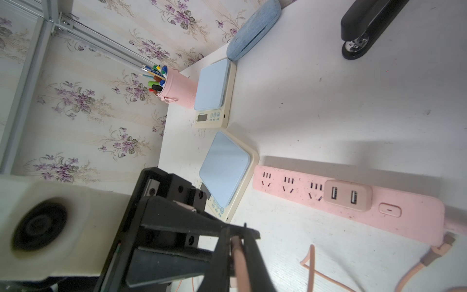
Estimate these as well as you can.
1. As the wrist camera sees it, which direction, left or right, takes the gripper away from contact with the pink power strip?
Left.
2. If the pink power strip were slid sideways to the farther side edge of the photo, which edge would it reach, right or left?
Left.
